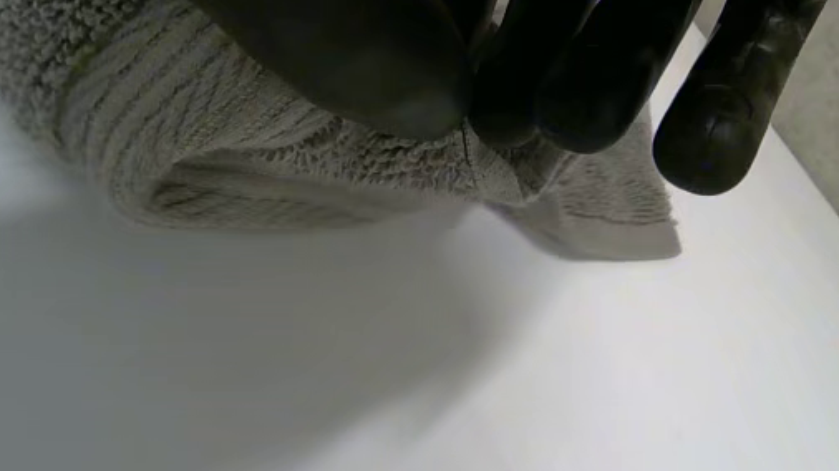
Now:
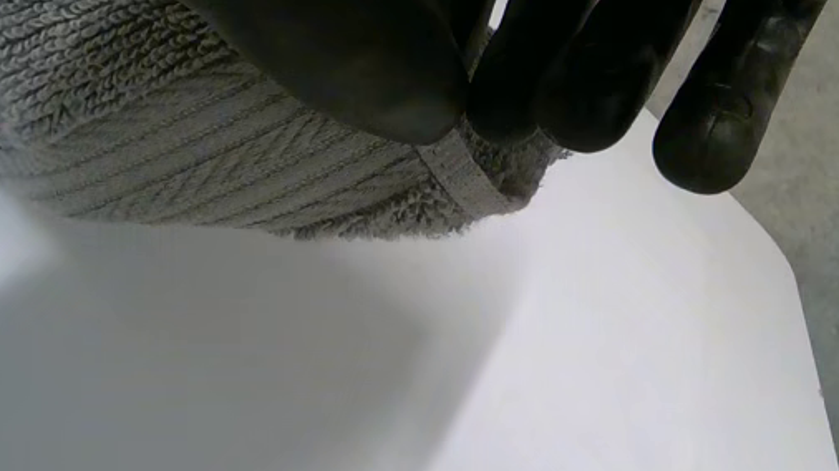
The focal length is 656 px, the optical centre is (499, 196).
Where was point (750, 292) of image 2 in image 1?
out of view
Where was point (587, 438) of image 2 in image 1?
out of view
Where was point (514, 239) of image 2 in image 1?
[753, 402]
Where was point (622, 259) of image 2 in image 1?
out of view
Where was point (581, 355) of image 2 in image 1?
out of view
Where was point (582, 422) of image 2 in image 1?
out of view
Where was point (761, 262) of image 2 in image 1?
out of view
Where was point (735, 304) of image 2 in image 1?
out of view
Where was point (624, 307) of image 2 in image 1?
out of view
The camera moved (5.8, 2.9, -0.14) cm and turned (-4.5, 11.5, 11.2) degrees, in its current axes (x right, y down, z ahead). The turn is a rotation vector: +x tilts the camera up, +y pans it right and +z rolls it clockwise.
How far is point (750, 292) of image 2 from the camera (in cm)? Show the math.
In image 1: out of view, so can't triangulate
Estimated depth ≈ 51.1 cm
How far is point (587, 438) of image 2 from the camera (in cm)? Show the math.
In image 1: out of view, so can't triangulate
Estimated depth ≈ 26.5 cm
